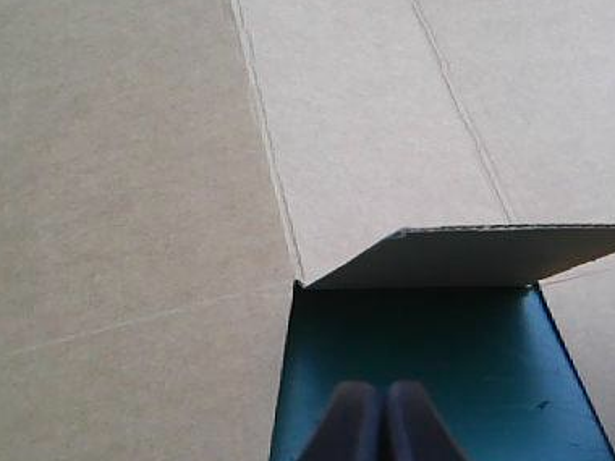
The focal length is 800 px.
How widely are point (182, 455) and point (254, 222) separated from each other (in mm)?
104

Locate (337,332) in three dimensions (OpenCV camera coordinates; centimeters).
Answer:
(1.1, 3.9, 30.4)

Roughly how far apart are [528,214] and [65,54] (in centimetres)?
23.7

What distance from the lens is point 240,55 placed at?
40.6cm

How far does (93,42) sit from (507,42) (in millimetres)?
212

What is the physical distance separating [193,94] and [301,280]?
0.12m

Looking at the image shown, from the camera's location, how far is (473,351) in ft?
0.98

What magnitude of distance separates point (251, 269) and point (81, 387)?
0.251 ft

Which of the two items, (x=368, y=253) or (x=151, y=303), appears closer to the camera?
(x=368, y=253)

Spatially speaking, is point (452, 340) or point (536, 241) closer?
point (536, 241)

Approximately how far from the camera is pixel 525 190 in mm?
350

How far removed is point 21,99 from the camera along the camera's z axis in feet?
1.26

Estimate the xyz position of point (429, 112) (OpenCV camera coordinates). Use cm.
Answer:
(5.9, -5.7, 38.2)

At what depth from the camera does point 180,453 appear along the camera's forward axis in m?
0.27

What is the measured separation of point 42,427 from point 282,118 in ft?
0.56

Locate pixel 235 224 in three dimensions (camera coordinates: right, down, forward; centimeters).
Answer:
(-3.0, -0.3, 33.8)

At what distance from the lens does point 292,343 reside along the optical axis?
0.30 meters

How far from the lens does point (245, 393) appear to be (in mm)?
288

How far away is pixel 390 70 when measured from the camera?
401 mm

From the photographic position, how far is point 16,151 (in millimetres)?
363

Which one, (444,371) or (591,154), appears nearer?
(444,371)
